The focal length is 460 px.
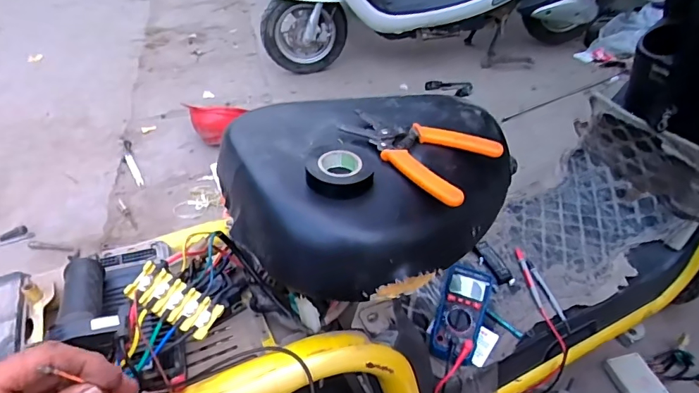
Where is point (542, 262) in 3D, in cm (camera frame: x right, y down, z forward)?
(32.0, 10.9, 75.8)

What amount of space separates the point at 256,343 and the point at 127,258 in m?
0.173

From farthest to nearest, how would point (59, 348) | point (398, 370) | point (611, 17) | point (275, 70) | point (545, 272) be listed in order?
point (275, 70)
point (611, 17)
point (545, 272)
point (398, 370)
point (59, 348)

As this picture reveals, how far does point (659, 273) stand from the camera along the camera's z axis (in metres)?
0.739

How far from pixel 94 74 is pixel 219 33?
632mm

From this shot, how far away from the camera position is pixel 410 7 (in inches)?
69.64

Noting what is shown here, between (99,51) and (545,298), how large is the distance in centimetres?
238.4

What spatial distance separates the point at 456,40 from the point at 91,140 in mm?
1507

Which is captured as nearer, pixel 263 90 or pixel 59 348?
pixel 59 348

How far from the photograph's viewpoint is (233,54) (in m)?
2.156

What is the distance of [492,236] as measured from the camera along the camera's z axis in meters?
0.800

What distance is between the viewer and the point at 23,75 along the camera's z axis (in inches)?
83.06

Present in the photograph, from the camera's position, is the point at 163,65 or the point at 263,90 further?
the point at 163,65

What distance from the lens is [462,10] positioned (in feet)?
5.573

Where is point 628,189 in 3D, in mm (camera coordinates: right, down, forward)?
(482, -12, 788)

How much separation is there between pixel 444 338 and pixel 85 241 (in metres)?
1.169

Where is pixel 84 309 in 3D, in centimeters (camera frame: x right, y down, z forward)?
(-23.1, 9.9, 39.8)

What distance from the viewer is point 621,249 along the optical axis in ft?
2.538

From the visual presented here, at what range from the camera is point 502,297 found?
719 millimetres

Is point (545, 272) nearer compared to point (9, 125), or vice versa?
point (545, 272)

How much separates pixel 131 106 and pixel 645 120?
5.948ft

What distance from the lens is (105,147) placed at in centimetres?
168.7

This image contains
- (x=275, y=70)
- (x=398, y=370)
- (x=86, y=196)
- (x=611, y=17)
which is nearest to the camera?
(x=398, y=370)
